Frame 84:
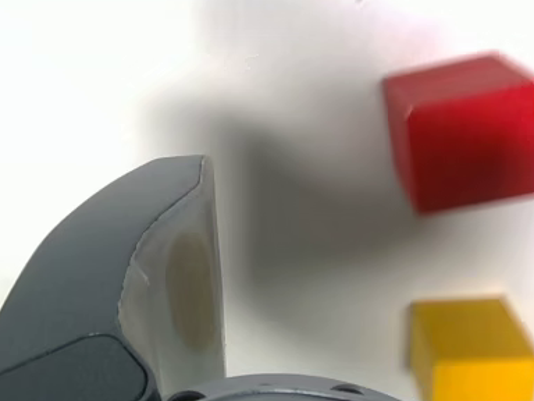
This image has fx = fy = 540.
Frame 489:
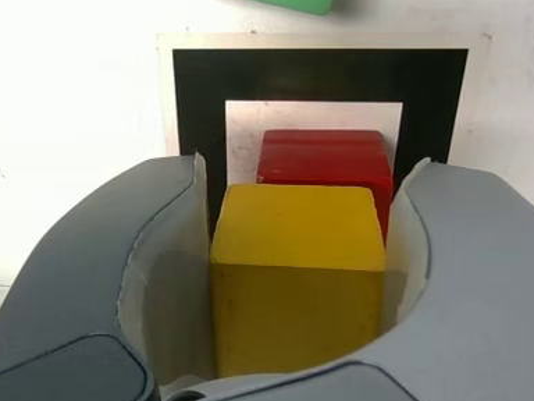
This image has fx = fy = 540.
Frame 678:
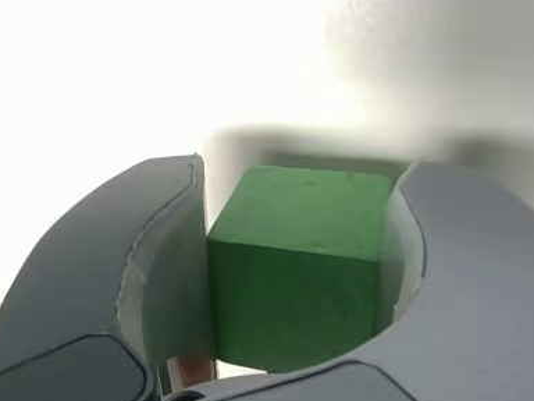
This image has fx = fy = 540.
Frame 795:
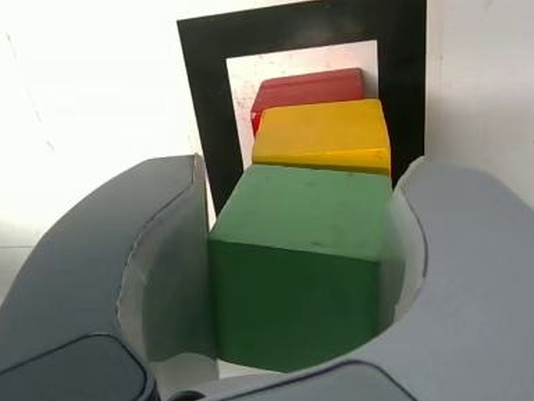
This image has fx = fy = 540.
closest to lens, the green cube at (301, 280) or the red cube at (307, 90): The green cube.
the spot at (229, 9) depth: 22.0 centimeters.
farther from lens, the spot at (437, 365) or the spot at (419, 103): The spot at (419, 103).
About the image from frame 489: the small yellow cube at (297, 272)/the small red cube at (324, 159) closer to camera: The small yellow cube.
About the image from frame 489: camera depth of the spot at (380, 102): 19.3 centimeters.
